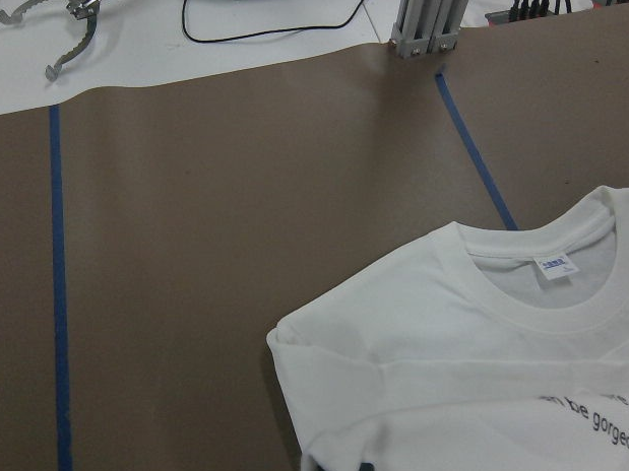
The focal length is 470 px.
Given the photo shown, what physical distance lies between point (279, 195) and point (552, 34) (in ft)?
1.241

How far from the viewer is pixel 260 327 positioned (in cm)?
38.6

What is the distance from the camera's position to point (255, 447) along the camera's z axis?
0.346 m

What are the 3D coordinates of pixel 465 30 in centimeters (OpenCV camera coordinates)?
(17.4, -23.5, 54.3)

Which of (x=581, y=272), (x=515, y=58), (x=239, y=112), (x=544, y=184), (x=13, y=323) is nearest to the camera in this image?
(x=13, y=323)

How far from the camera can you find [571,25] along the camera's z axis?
55.2 centimetres

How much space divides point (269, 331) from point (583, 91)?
16.45 inches

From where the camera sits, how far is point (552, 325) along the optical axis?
38.9 centimetres

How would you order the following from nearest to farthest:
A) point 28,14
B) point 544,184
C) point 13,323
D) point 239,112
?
point 13,323, point 544,184, point 239,112, point 28,14

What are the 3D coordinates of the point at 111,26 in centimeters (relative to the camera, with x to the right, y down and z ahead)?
(-29.3, -30.2, 68.1)

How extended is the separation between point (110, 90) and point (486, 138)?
1.280ft

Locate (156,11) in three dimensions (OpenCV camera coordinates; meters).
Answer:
(-0.232, -0.331, 0.696)

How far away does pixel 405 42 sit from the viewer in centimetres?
49.8

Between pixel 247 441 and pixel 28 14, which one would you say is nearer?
pixel 247 441

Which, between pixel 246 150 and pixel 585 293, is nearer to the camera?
pixel 585 293

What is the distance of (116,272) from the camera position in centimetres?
40.5

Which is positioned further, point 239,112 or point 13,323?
point 239,112

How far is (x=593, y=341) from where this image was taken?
38.4cm

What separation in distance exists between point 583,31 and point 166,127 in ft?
1.591

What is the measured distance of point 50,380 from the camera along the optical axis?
0.365 metres

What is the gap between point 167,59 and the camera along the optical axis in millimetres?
655

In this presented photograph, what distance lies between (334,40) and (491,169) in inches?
13.35

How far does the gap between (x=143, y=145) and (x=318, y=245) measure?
20.2cm
